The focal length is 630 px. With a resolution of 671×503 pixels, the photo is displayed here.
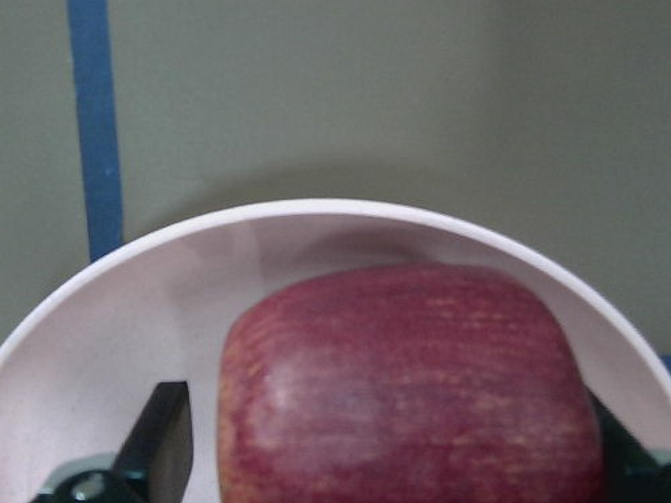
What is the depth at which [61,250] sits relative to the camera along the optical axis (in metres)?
0.167

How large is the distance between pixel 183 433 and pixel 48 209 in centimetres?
7.2

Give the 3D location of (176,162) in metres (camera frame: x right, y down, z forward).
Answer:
(-0.041, -0.023, 0.161)

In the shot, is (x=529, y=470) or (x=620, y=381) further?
(x=620, y=381)

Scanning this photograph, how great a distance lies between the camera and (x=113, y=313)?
0.152 meters

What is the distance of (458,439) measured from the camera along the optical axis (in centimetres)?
9.7

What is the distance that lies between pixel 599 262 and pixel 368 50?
0.083 m

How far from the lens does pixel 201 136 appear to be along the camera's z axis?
0.522ft

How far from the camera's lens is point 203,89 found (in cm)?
15.6

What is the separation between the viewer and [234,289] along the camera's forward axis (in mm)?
156

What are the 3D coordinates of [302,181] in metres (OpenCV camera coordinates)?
(-0.009, -0.018, 0.163)

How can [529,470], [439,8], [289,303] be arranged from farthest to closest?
[439,8]
[289,303]
[529,470]

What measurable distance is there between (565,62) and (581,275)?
2.20 inches

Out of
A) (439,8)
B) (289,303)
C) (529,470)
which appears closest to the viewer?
(529,470)

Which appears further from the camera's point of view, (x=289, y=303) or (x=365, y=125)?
(x=365, y=125)

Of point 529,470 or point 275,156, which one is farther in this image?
point 275,156

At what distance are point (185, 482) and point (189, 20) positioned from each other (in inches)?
4.27

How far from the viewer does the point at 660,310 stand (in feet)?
0.570

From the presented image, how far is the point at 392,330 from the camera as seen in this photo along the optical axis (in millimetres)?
107

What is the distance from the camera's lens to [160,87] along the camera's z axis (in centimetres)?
15.6

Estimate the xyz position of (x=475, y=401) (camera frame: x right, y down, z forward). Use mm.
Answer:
(22, 24, 99)

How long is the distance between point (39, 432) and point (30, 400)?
0.012m

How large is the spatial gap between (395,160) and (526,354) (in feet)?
0.233
